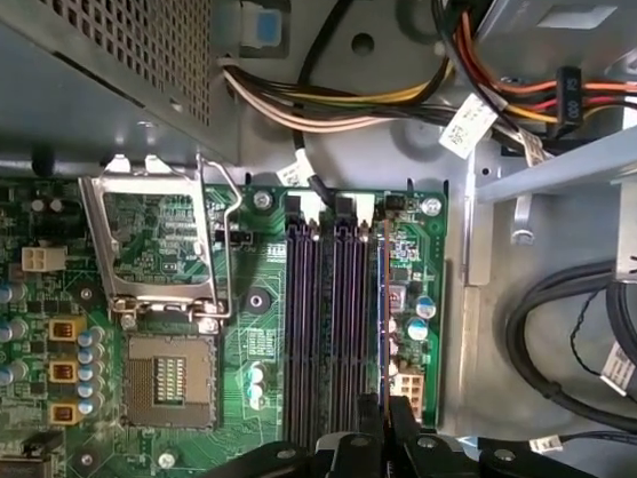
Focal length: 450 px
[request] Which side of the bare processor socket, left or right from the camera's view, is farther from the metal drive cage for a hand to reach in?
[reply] left
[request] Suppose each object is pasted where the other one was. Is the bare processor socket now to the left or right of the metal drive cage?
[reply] right
